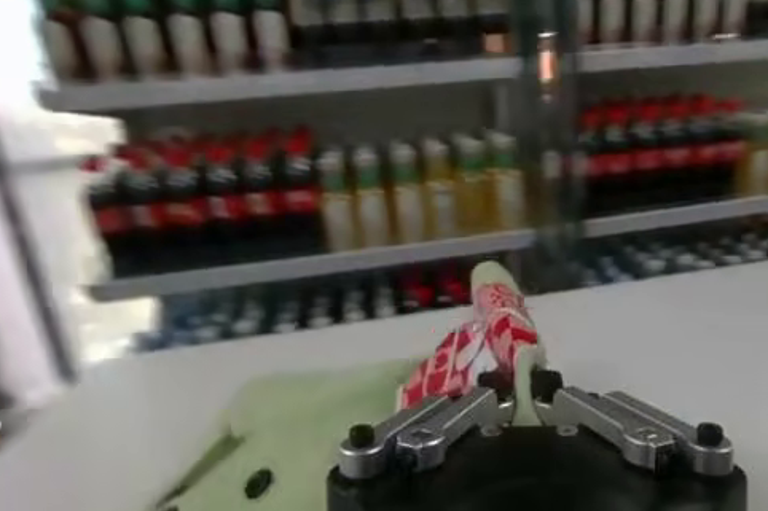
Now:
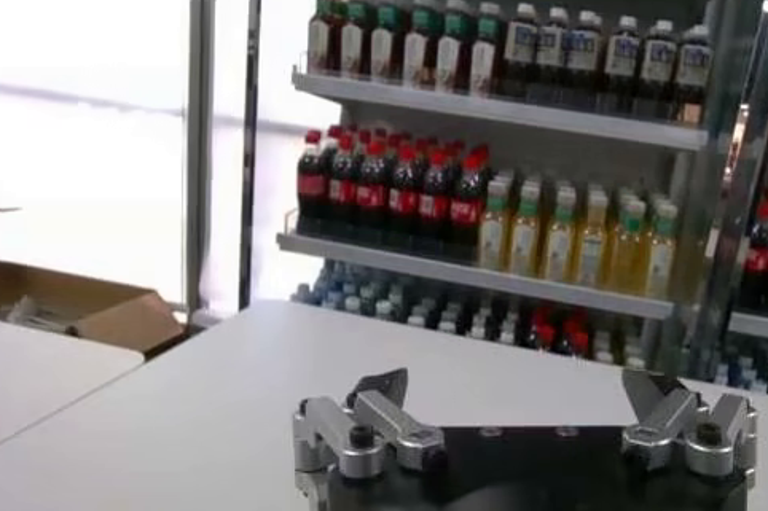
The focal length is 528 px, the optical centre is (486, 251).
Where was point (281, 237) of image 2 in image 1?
[94, 289]
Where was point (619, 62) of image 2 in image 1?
[419, 5]
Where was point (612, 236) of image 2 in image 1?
[459, 181]
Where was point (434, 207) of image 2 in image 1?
[267, 204]
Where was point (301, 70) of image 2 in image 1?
[48, 86]
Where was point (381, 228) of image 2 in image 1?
[214, 243]
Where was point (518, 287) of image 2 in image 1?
[381, 259]
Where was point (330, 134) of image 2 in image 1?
[114, 155]
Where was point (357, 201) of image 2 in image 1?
[175, 221]
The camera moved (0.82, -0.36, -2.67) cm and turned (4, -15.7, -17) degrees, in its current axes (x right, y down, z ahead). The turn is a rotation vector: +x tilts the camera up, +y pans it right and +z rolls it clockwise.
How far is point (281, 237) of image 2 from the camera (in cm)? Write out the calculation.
In image 1: (94, 289)
Lens distortion: small
Corrected for the turn = (94, 289) rotated by (-4, 15.7, 17) degrees = (283, 237)
Shift in x = 283 - 281 = 2 px, too small to triangulate
Estimated depth ≈ 120.4 cm
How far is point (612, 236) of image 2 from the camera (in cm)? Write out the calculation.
In image 1: (459, 181)
Lens distortion: small
Corrected for the turn = (459, 181) rotated by (-4, 15.7, 17) degrees = (620, 233)
Shift in x = 620 - 612 = 8 px, too small to triangulate
Estimated depth ≈ 113.3 cm
